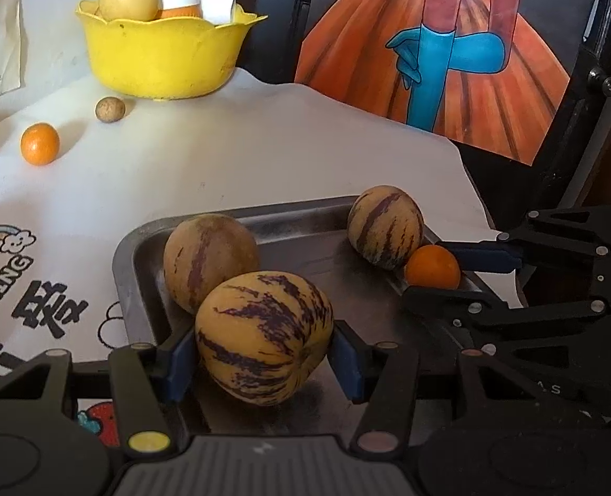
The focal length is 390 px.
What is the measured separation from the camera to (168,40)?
306 millimetres

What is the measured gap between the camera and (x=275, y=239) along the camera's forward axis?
0.804 feet

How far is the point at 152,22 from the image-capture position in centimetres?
28.3

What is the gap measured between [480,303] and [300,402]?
9.9cm

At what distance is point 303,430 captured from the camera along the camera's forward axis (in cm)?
15.1

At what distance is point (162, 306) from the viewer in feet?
0.595

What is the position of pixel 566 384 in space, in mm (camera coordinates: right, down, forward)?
(106, 54, 124)

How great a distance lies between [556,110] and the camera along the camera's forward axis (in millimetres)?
726

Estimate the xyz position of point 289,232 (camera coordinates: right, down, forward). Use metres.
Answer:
(-0.010, -0.010, 0.251)

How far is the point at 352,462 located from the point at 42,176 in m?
0.285

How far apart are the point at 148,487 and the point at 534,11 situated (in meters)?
0.905

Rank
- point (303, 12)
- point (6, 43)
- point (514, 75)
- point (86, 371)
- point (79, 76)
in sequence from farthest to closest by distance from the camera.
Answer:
point (514, 75) > point (303, 12) > point (79, 76) > point (6, 43) > point (86, 371)

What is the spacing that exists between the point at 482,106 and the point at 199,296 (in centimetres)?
78.5

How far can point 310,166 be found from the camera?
337mm

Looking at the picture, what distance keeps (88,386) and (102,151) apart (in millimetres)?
256

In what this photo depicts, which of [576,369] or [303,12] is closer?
[576,369]

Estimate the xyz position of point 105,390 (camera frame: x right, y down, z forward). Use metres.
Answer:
(-0.051, 0.037, 0.086)

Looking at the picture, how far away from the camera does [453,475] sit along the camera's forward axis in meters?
0.052

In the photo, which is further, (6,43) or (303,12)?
(303,12)

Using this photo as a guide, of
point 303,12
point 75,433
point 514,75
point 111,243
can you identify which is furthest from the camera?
point 514,75

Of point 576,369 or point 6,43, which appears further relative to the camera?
point 6,43

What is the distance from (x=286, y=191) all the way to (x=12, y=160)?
0.227 metres

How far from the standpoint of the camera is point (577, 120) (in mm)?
734
